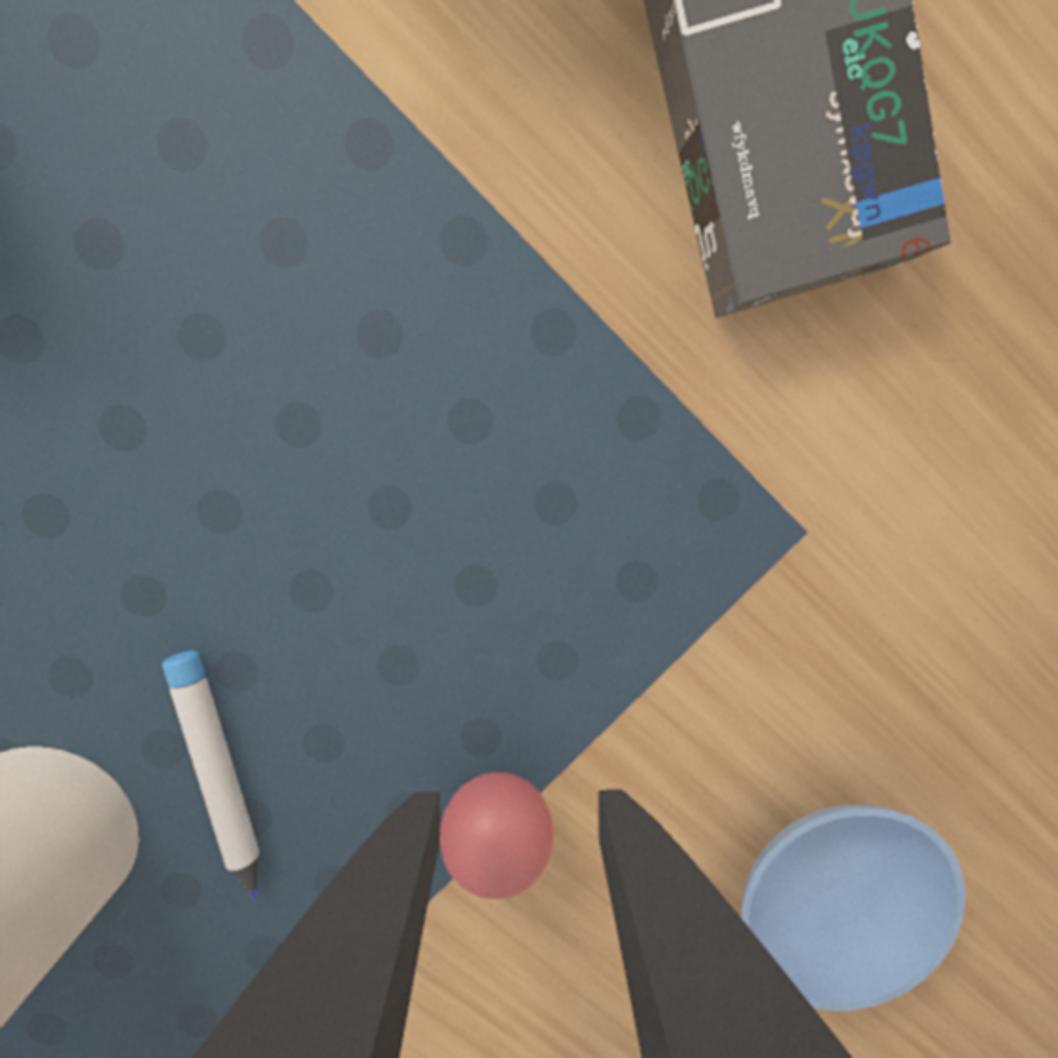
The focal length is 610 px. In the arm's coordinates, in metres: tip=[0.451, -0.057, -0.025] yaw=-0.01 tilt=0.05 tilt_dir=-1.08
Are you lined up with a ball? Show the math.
Ball: at (497, 836)
Where the gripper would land: (514, 704)
Error right in the picture ≈ -0.007 m
Error up in the picture ≈ -0.027 m
Picture right, in the arm's axes = (cos(yaw), sin(yaw)) = (cos(-0.01), sin(-0.01)) = (1.000, -0.010)
Picture up, in the arm's axes = (-sin(yaw), cos(yaw)) = (0.010, 1.000)
Move = error right * picture right + error up * picture up = -0.007 * (1.000, -0.010) + (-0.027) * (0.010, 1.000) = (-0.007, -0.027) m
New position = tip + move = (0.451, -0.057) + (-0.007, -0.027) = (0.444, -0.084) m
Distance to move = sqrt((-0.007)^2 + (-0.027)^2) = 0.028 m
Lined up (within 0.02 m)? 0.028 >= 0.02, so no
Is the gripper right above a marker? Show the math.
Marker: at (214, 766)
Where the gripper would land: (514, 704)
Error right in the picture ≈ -0.108 m
Error up in the picture ≈ -0.016 m
Picture right, in the arm's axes = (cos(yaw), sin(yaw)) = (cos(-0.01), sin(-0.01)) = (1.000, -0.010)
Picture up, in the arm's axes = (-sin(yaw), cos(yaw)) = (0.010, 1.000)
Move = error right * picture right + error up * picture up = -0.108 * (1.000, -0.010) + (-0.016) * (0.010, 1.000) = (-0.108, -0.015) m
New position = tip + move = (0.451, -0.057) + (-0.108, -0.015) = (0.343, -0.072) m
Distance to move = sqrt((-0.108)^2 + (-0.015)^2) = 0.109 m
Lined up (within 0.02 m)? 0.109 >= 0.02, so no
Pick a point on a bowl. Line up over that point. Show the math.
Bowl: at (854, 904)
Where the gripper would land: (514, 704)
Error right in the picture ≈ 0.137 m
Error up in the picture ≈ -0.087 m
Picture right, in the arm's axes = (cos(yaw), sin(yaw)) = (cos(-0.01), sin(-0.01)) = (1.000, -0.010)
Picture up, in the arm's axes = (-sin(yaw), cos(yaw)) = (0.010, 1.000)
Move = error right * picture right + error up * picture up = 0.137 * (1.000, -0.010) + (-0.087) * (0.010, 1.000) = (0.136, -0.088) m
New position = tip + move = (0.451, -0.057) + (0.136, -0.088) = (0.587, -0.145) m
Distance to move = sqrt(0.136^2 + (-0.088)^2) = 0.162 m
Lined up before the move (within 0.02 m)? 0.162 >= 0.02, so no
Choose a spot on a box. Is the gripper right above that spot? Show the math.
Box: at (800, 140)
Where the gripper would land: (514, 704)
Error right in the picture ≈ 0.085 m
Error up in the picture ≈ 0.187 m
Picture right, in the arm's axes = (cos(yaw), sin(yaw)) = (cos(-0.01), sin(-0.01)) = (1.000, -0.010)
Picture up, in the arm's axes = (-sin(yaw), cos(yaw)) = (0.010, 1.000)
Move = error right * picture right + error up * picture up = 0.085 * (1.000, -0.010) + 0.187 * (0.010, 1.000) = (0.087, 0.186) m
New position = tip + move = (0.451, -0.057) + (0.087, 0.186) = (0.538, 0.129) m
Distance to move = sqrt(0.087^2 + 0.186^2) = 0.205 m
Lined up (within 0.02 m)? 0.205 >= 0.02, so no
